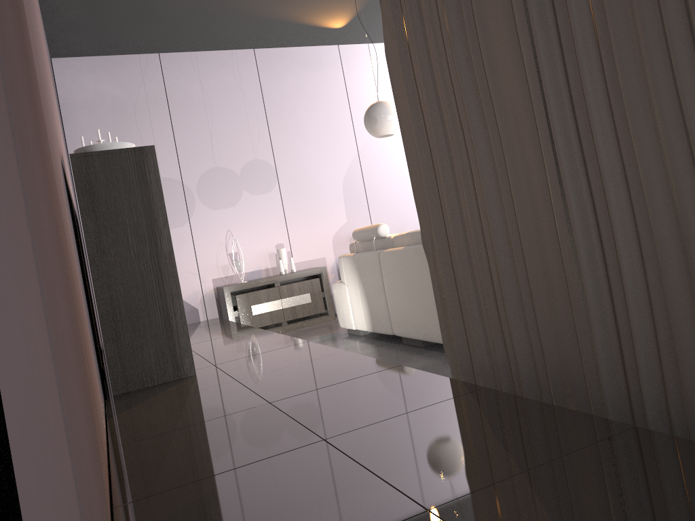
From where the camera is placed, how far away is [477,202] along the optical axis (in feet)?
6.09

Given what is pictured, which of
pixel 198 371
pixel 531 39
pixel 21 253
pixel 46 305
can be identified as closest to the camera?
pixel 21 253

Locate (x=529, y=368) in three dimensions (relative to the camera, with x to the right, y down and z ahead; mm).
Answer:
(533, 405, 1765)

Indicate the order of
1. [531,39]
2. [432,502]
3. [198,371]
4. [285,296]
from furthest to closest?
[285,296] → [198,371] → [531,39] → [432,502]

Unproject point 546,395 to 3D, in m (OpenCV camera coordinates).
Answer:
(0.56, 0.47, 1.71)

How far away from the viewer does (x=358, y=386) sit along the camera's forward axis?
198 cm

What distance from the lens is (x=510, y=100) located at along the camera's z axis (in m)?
1.64

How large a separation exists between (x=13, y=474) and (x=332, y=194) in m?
6.30

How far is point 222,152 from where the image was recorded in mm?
6274

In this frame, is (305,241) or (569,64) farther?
(305,241)

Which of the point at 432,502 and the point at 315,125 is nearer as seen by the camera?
the point at 432,502

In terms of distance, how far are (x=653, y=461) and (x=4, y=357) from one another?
1074 mm

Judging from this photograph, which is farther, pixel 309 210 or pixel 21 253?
pixel 309 210

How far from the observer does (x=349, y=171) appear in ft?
22.4

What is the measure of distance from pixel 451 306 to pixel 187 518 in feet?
3.80

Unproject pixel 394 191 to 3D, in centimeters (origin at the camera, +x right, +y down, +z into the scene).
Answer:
(55, -46, 701)

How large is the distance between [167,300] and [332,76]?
15.2 ft

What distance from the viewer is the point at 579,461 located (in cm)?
111

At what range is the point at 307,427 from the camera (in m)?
1.64

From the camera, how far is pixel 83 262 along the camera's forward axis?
351 cm

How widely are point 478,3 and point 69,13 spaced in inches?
169

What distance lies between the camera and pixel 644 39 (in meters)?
1.24

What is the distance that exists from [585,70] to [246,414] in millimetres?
1375
